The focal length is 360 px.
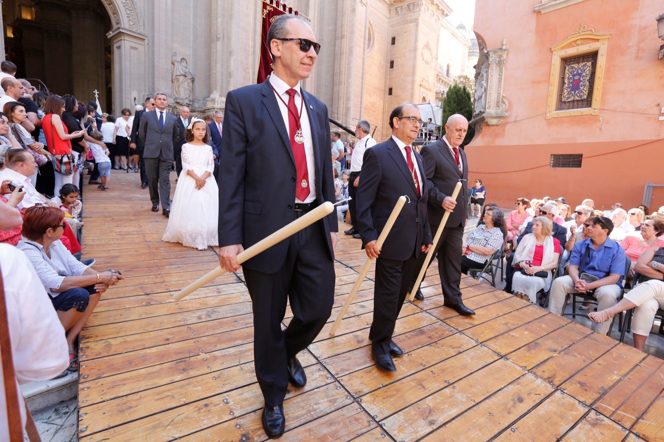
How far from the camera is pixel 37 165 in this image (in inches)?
177

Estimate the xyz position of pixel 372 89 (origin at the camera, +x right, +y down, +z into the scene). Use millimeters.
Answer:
(3082, -10141, 27781)

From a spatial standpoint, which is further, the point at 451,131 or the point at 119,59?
the point at 119,59

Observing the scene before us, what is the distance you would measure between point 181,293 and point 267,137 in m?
1.04

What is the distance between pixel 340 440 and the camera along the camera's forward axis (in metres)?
2.03

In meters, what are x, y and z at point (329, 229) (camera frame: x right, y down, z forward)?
(-0.02, 0.05, 2.06)

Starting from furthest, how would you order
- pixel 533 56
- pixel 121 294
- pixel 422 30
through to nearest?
pixel 422 30 → pixel 533 56 → pixel 121 294

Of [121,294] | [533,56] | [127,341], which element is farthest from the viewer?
[533,56]

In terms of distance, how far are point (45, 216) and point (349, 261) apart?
3.55m

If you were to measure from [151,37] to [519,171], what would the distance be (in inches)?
574

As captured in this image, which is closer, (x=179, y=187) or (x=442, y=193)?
(x=442, y=193)

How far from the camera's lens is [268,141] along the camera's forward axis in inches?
73.7

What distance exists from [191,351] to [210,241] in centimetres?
283

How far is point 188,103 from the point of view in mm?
14930

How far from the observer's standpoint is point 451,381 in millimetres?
2650

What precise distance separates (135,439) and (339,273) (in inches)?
120

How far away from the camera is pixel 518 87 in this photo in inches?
512

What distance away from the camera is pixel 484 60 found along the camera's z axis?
13.9 metres

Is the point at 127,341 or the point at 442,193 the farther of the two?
the point at 442,193

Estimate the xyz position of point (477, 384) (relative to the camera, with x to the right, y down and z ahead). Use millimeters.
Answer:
(1068, 1202, 2643)

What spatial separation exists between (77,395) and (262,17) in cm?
1382

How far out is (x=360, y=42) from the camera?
2230cm

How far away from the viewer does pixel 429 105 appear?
1808 cm
